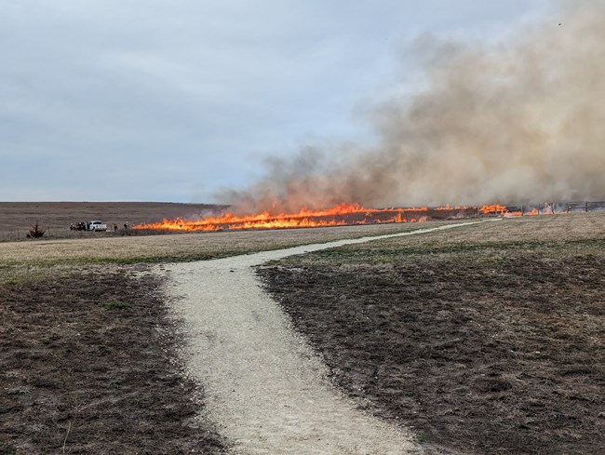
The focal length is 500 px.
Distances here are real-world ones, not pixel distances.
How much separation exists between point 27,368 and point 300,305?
833 cm

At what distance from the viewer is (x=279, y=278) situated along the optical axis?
20688 mm

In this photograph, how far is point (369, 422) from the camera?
934 centimetres

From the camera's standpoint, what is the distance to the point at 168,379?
1115 centimetres

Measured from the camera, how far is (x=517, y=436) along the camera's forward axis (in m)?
9.15

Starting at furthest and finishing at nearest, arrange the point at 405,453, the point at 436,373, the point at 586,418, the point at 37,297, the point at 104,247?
the point at 104,247 → the point at 37,297 → the point at 436,373 → the point at 586,418 → the point at 405,453

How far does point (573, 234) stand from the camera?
115ft

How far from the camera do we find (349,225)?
244ft

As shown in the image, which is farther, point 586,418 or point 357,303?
point 357,303

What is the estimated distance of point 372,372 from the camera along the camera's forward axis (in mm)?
11953

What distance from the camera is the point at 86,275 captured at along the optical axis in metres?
20.6

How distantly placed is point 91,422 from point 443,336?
9.37 m

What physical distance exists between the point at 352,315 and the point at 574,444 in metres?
7.80

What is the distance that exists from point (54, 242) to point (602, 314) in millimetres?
46544

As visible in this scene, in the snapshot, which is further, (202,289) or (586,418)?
(202,289)

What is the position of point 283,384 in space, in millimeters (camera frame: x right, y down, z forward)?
(-415, 3420, 10930)

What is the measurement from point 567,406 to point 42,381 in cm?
1098

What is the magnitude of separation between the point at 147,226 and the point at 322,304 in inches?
2649

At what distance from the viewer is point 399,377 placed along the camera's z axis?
38.4 feet

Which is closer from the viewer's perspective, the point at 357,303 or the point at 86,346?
the point at 86,346

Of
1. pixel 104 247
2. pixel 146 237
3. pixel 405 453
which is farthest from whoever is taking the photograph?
pixel 146 237

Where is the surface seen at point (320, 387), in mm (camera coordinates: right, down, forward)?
(393, 3471, 10898)

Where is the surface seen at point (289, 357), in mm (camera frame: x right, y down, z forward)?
(-313, 3246, 12523)
